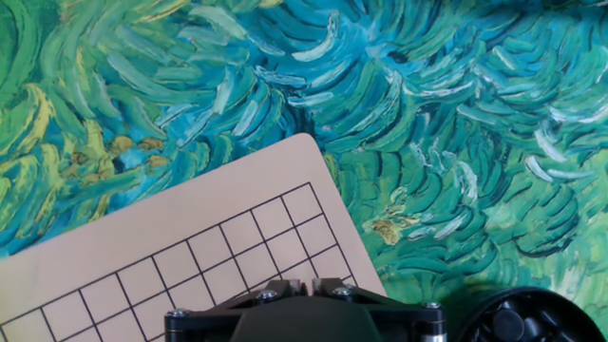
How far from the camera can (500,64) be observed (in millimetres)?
346

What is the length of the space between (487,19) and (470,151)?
0.112m

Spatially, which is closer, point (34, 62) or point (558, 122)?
point (34, 62)

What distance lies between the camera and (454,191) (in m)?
0.324

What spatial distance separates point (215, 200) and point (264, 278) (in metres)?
0.061

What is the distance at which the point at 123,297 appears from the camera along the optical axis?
0.264 meters

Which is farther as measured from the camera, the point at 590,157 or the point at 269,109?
the point at 590,157

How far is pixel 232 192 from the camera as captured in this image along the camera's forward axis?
0.941 feet

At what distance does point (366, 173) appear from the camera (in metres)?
0.310

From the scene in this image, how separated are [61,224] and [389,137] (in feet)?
0.737

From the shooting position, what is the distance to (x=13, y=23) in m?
0.269

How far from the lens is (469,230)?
1.057 ft

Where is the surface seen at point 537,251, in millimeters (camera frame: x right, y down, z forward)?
(177, 57, 332)

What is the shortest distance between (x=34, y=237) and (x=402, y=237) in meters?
0.237

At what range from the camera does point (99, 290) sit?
0.261 m

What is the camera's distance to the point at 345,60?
317mm

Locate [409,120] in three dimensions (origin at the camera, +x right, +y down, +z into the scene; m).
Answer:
(0.077, -0.043, 0.323)

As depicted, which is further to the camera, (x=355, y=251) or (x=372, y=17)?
(x=372, y=17)

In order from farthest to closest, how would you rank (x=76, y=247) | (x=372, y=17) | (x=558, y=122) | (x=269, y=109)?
(x=558, y=122)
(x=372, y=17)
(x=269, y=109)
(x=76, y=247)

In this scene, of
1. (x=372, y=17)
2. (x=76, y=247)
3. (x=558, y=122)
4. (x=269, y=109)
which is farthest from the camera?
(x=558, y=122)

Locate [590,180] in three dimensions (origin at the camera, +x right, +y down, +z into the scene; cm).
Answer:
(23.1, 0.3, 35.2)

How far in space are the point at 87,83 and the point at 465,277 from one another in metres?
0.292

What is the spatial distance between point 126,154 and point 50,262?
0.078 m
